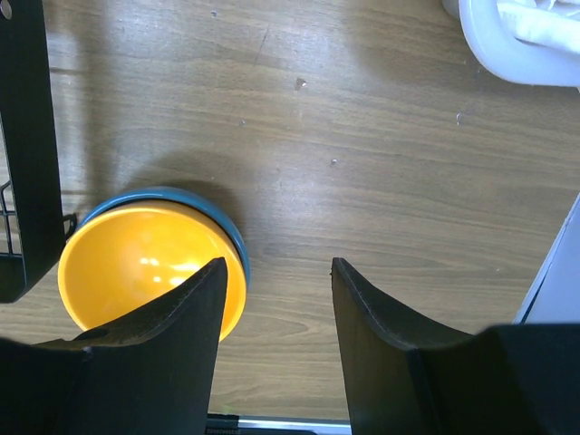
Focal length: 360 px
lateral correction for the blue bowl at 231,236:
left
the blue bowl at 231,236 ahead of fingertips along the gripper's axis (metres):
0.058
